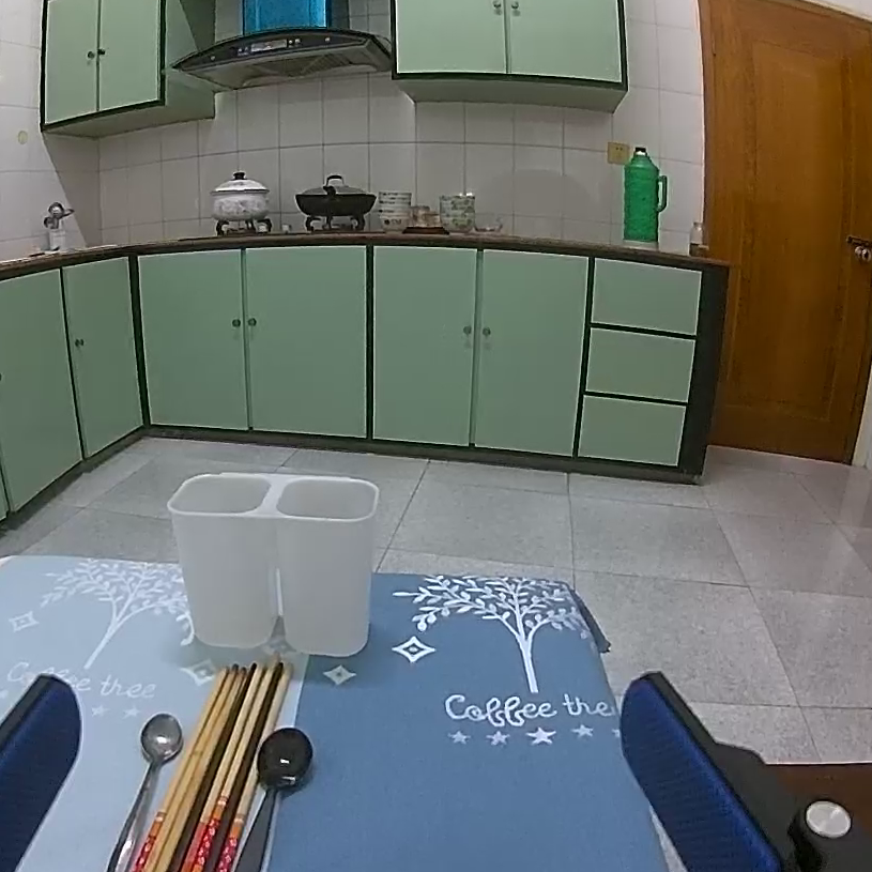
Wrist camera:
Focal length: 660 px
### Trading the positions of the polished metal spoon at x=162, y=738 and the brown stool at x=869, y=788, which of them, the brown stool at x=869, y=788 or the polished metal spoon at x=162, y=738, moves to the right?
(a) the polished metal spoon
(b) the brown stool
a

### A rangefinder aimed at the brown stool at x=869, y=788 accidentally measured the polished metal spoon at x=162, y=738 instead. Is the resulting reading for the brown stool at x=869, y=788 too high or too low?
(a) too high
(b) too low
b

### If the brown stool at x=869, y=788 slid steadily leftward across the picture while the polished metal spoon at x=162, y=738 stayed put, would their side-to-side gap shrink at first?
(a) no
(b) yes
b

